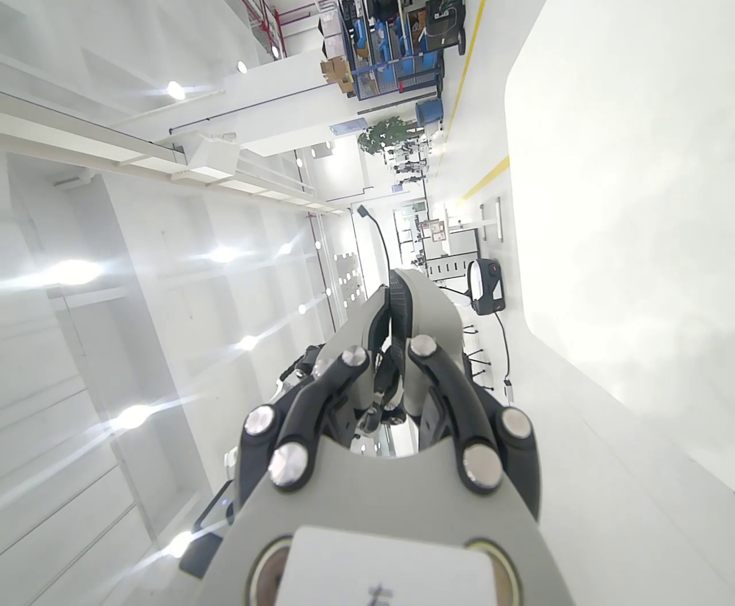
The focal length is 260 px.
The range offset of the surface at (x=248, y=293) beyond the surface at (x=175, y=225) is 1.11 metres.
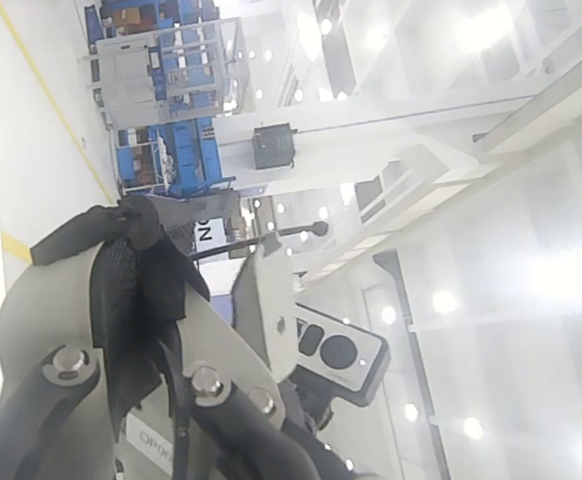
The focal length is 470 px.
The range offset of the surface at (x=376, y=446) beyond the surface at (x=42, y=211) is 4.28 metres.
